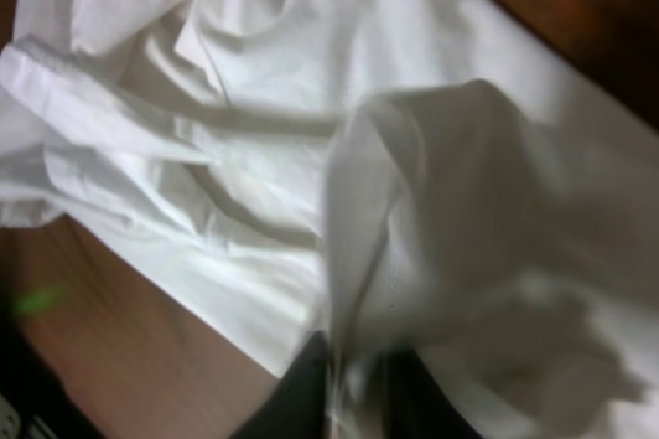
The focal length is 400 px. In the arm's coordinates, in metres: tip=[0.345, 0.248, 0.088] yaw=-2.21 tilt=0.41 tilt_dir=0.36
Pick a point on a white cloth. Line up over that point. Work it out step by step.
White cloth: at (550, 241)
Spot straight below the gripper: (429, 253)
Offset right in the image ≈ 0.048 m
Offset up in the image ≈ 0.011 m
Image right, in the arm's axes = (cos(yaw), sin(yaw)) = (cos(-2.21), sin(-2.21)) = (-0.597, -0.803)
Image up, in the arm's axes = (-sin(yaw), cos(yaw)) = (0.803, -0.597)
Move = offset right × image right + offset up × image up = 0.048 × (-0.597, -0.803) + 0.011 × (0.803, -0.597) = (-0.020, -0.045) m
Goal = tip + move = (0.345, 0.248) + (-0.020, -0.045) = (0.325, 0.203) m
Distance to move = √((-0.020)² + (-0.045)²) = 0.049 m
Lined up before moving (within 0.02 m)? 0.049 ≥ 0.02, so no
